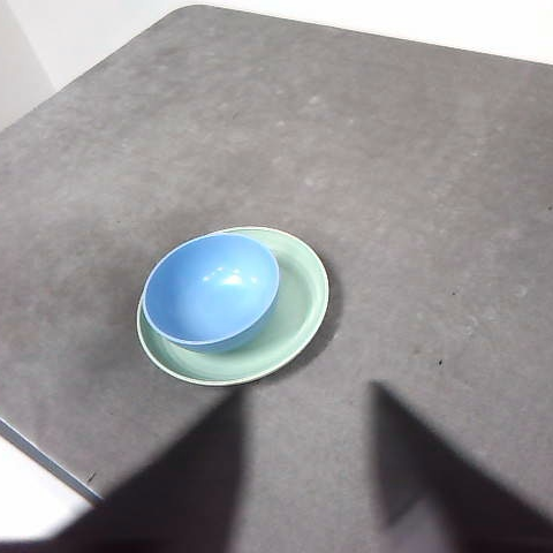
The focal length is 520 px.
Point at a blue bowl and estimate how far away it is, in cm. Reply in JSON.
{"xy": [212, 289], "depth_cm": 55.7}
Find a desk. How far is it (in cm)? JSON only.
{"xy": [446, 209], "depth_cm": 60.8}
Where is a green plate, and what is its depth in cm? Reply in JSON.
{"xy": [298, 304], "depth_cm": 54.0}
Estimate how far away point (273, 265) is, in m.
0.518
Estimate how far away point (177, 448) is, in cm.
9.0
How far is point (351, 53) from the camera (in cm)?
84.9
